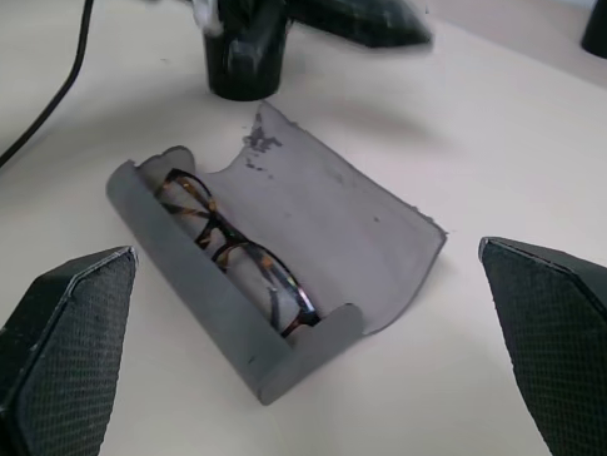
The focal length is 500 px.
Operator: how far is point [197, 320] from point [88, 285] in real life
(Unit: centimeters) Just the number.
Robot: 15.9
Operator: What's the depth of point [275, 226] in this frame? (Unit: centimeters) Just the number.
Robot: 27.8
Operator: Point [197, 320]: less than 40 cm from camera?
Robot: yes
